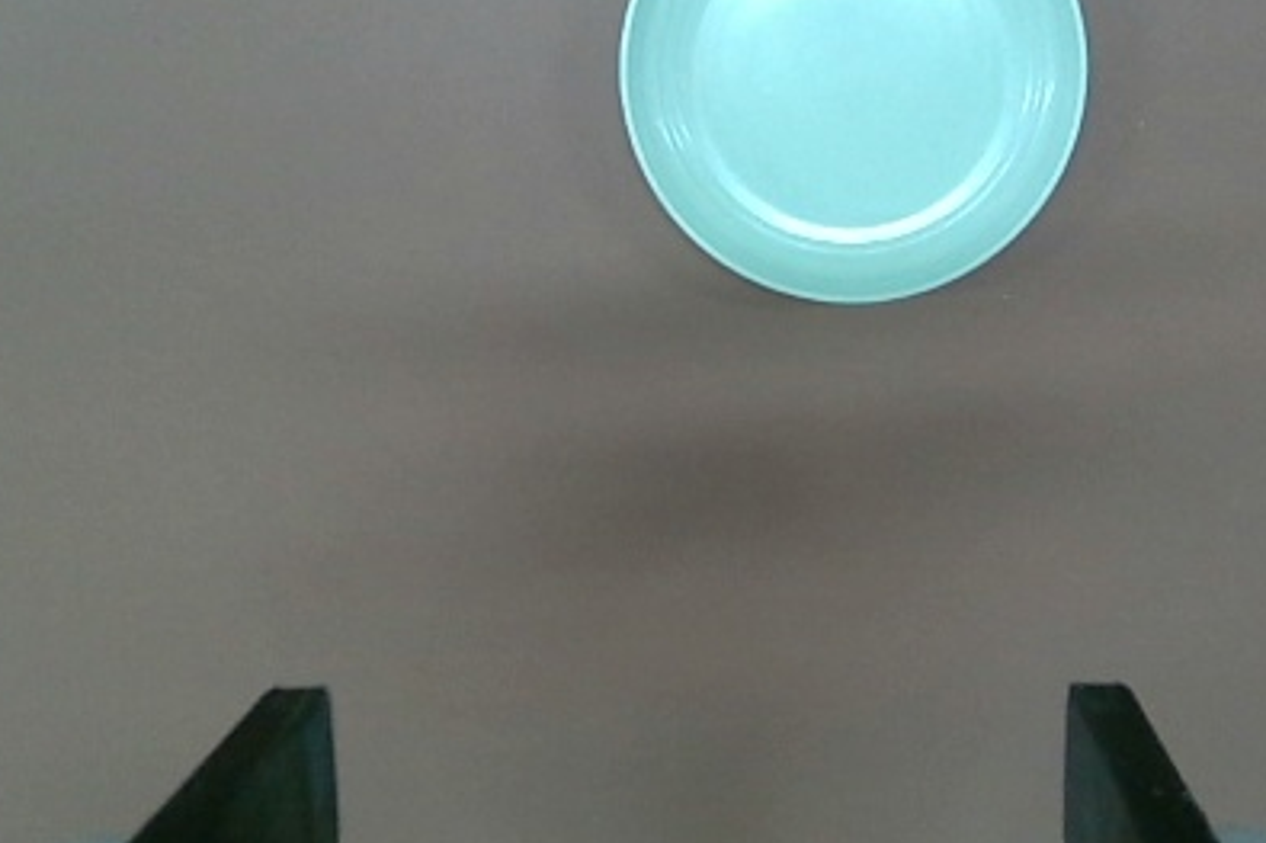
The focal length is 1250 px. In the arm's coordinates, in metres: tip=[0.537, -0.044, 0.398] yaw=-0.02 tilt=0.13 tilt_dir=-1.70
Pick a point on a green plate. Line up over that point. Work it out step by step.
Green plate: at (854, 33)
Going straight down, the gripper lands at: (770, 194)
Gap right in the image ~ 0.038 m
Gap up in the image ~ 0.070 m
Image right, in the arm's axes = (cos(yaw), sin(yaw)) = (cos(-0.02), sin(-0.02)) = (1.000, -0.020)
Image up, in the arm's axes = (-sin(yaw), cos(yaw)) = (0.020, 1.000)
Move = gap right * image right + gap up * image up = 0.038 * (1.000, -0.020) + 0.070 * (0.020, 1.000) = (0.039, 0.069) m
Target = tip + move = (0.537, -0.044) + (0.039, 0.069) = (0.576, 0.025) m
Distance to move = sqrt(0.039**2 + 0.069**2) = 0.079 m
Lined up already (within 0.02 m)? 0.079 >= 0.02, so no
